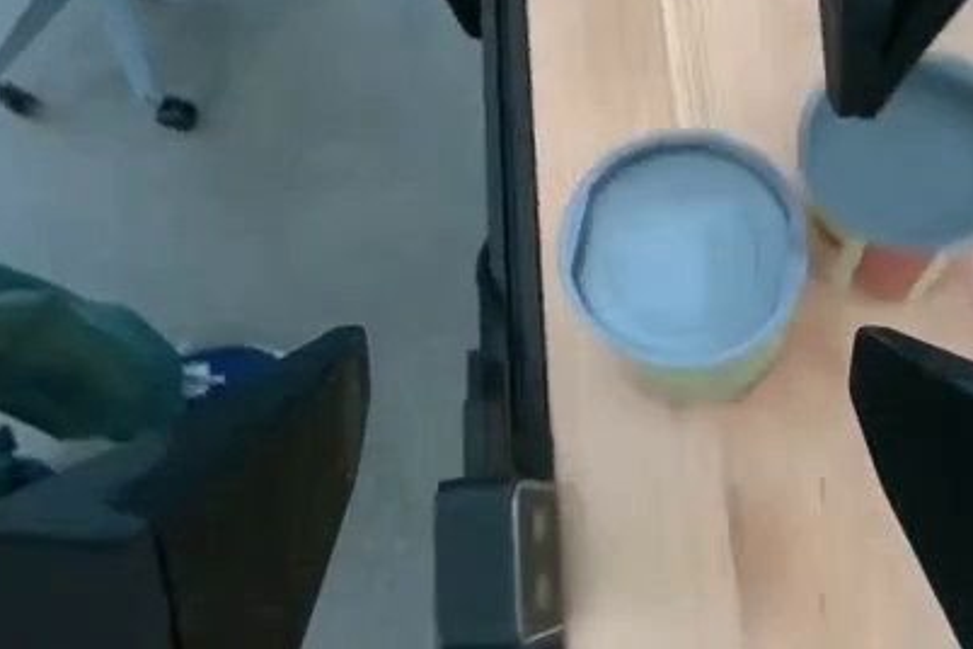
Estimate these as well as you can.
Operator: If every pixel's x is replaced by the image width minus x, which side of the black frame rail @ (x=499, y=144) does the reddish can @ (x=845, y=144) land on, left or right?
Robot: Left.
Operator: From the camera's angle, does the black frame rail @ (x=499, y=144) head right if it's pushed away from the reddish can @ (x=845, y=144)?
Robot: No.
